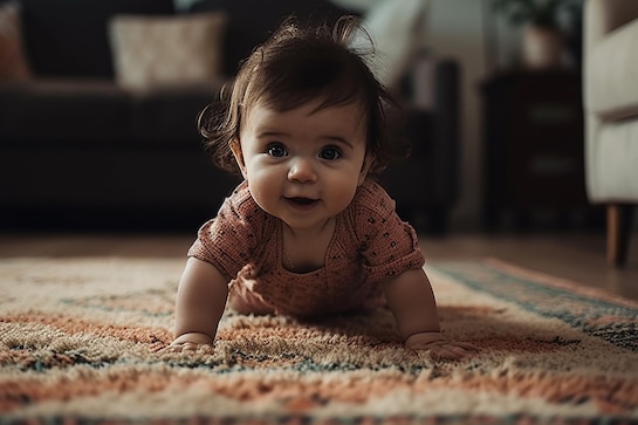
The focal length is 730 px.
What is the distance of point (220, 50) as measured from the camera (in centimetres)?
280

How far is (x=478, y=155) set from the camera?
331cm

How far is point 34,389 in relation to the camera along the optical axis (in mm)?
537

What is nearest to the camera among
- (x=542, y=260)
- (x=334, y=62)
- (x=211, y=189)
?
(x=334, y=62)

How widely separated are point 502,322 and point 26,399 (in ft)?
1.87

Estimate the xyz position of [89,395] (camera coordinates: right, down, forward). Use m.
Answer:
(-0.17, 0.13, 0.52)

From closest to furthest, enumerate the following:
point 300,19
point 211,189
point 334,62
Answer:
point 334,62 → point 300,19 → point 211,189

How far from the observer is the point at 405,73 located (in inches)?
102

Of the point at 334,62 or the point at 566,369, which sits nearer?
the point at 566,369

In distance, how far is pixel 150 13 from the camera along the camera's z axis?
2896mm

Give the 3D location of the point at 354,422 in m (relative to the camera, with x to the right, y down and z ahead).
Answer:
(0.02, 0.14, 0.48)

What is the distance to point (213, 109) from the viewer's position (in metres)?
0.92

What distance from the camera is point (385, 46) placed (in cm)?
244

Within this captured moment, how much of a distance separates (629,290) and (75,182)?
1.67 meters

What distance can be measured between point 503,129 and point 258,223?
7.08 ft

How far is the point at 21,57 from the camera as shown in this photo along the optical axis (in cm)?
265

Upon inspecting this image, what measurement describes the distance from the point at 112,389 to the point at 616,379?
39 cm

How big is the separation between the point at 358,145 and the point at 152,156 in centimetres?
163

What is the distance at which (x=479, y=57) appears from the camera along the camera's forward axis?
331cm

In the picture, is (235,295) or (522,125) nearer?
(235,295)

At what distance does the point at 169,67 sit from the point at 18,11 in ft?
2.04

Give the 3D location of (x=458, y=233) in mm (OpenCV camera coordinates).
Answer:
(500, 76, 2623)
